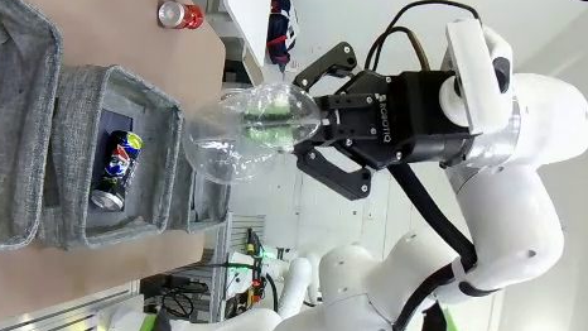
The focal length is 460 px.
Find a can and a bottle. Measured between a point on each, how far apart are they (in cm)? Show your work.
Can: pixel (107, 195), depth ≈ 62.2 cm
Bottle: pixel (234, 138), depth ≈ 30.9 cm
Difference across the image ≈ 21.0 cm
Depth difference = 62.2 - 30.9 = 31.3 cm
Straight-line distance = √(difference across the image² + depth difference²) = √(21.0² + 31.3²) = 37.7 cm
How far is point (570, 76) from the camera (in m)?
2.304
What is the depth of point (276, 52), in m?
2.700
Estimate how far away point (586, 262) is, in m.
2.074
